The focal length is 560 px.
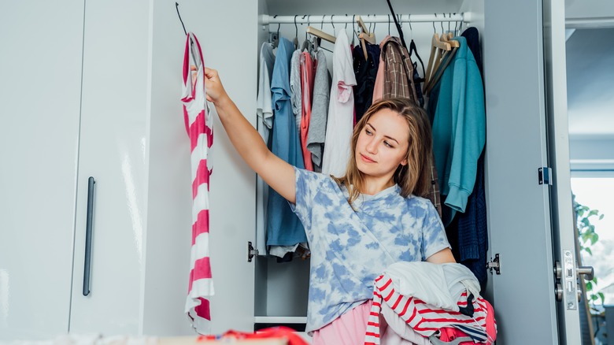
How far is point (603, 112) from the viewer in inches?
197

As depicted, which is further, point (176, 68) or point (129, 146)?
point (129, 146)

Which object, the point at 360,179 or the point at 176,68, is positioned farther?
the point at 360,179

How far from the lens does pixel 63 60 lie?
1777 millimetres

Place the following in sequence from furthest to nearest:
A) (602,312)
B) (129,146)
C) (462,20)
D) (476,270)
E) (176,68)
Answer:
(602,312) > (462,20) > (476,270) > (129,146) > (176,68)

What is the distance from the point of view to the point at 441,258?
1726 mm

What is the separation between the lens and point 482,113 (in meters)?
2.09

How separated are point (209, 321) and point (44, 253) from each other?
62 cm

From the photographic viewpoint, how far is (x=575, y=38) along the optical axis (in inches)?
136

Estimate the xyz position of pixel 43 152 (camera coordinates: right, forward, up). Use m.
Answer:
(-0.82, 1.74, 0.06)

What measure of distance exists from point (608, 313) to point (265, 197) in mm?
4373

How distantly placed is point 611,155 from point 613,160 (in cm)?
6

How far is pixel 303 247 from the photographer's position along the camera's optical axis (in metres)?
2.25

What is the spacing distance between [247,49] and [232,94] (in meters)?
0.21

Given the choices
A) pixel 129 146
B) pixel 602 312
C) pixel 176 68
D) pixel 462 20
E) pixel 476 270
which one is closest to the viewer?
pixel 176 68

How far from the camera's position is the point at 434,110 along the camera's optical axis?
7.93 ft

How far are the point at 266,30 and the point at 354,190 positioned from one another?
104cm

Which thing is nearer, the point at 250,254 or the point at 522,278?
the point at 522,278

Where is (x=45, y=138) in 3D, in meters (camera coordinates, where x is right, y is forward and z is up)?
(-0.82, 1.74, 0.11)

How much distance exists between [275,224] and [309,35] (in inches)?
35.2

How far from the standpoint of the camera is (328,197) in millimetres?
1735

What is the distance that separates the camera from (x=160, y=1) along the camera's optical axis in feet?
4.42

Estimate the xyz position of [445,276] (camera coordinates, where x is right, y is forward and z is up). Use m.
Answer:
(0.38, 1.54, -0.29)
